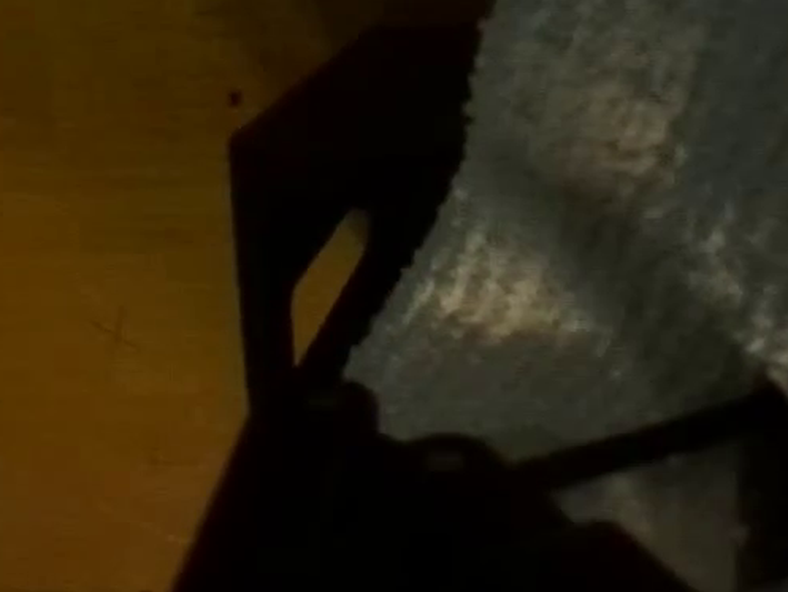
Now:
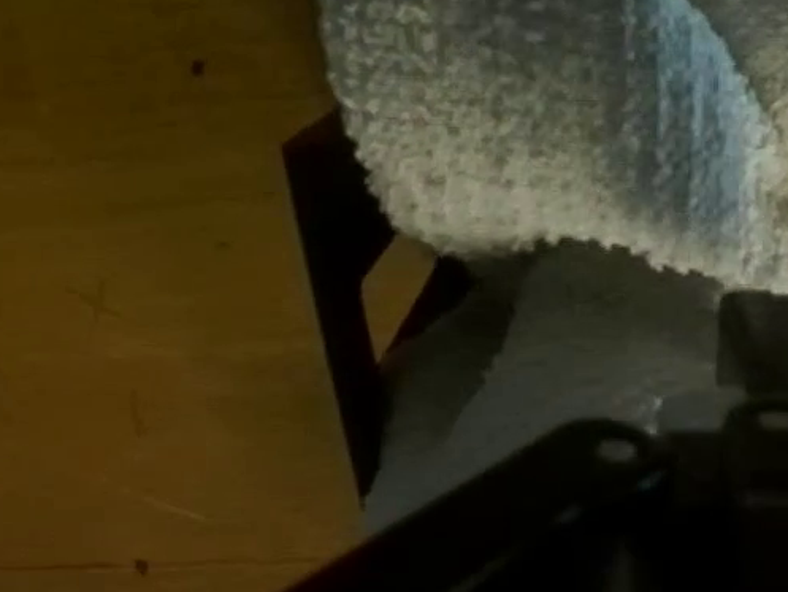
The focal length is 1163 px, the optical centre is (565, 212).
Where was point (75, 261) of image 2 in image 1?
[89, 287]
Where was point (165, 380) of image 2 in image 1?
[179, 412]
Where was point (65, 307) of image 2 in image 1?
[76, 334]
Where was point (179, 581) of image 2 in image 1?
out of view
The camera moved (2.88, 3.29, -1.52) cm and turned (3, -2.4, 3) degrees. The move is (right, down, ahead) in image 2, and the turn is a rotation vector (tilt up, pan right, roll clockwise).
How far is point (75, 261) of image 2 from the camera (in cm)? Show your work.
Match in image 1: (89, 287)
Lens distortion: small
Corrected for the turn = (89, 287) rotated by (-3, 2.4, -3) degrees = (149, 370)
Parallax in y = 370 - 261 = 109 px
Pixels from centre = 370 - 212 = 158 px
Depth = (focal length * move down - pixels from centre * move ahead) / parallax = (1163 * 3.29 - 158 * (-1.52)) / 109 = (3826.27 - (-240.16)) / 109 = 4066.43 / 109 = 37.3 cm
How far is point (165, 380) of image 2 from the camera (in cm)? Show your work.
Match in image 1: (179, 412)
Lens distortion: small
Corrected for the turn = (179, 412) rotated by (-3, 2.4, -3) degrees = (241, 491)
Parallax in y = 491 - 380 = 111 px
Pixels from centre = 491 - 212 = 279 px
Depth = (focal length * move down - pixels from centre * move ahead) / parallax = (1163 * 3.29 - 279 * (-1.52)) / 111 = (3826.27 - (-424.08)) / 111 = 4250.35 / 111 = 38.3 cm
